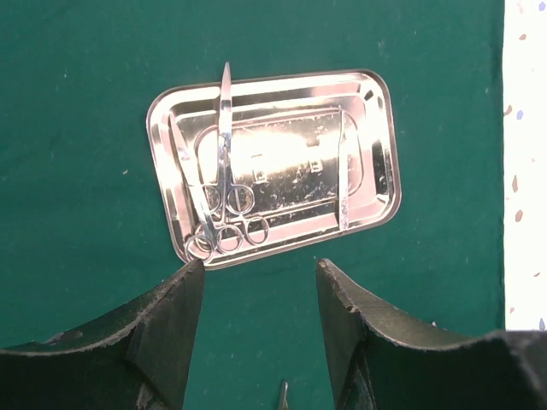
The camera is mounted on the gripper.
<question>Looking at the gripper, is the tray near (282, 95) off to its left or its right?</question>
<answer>right</answer>
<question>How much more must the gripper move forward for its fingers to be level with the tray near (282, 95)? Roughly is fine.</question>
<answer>22 centimetres</answer>
